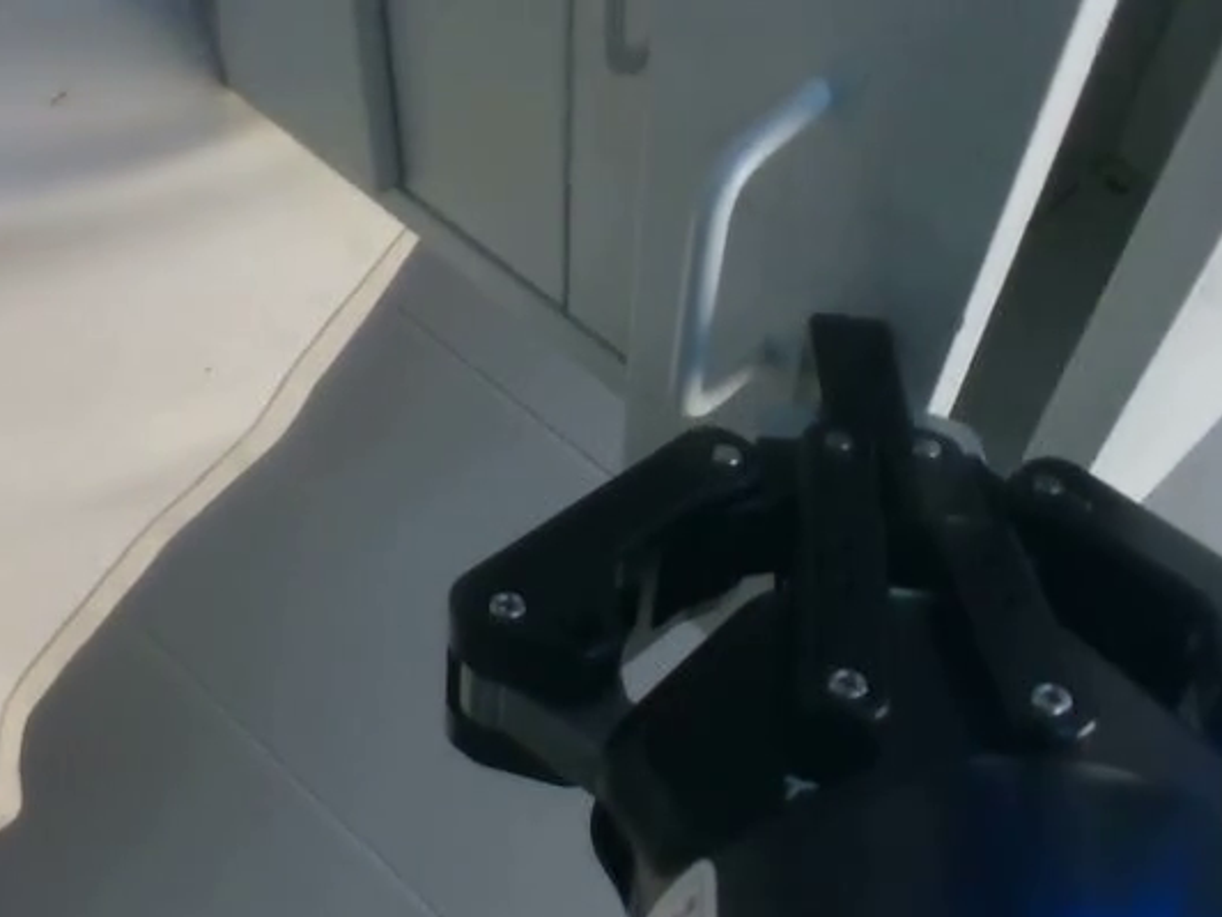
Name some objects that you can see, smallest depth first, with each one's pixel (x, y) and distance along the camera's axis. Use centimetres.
- gray cabinet: [614, 54], 35.1 cm
- gray cabinet: [481, 86], 40.5 cm
- gray cabinet: [318, 70], 45.2 cm

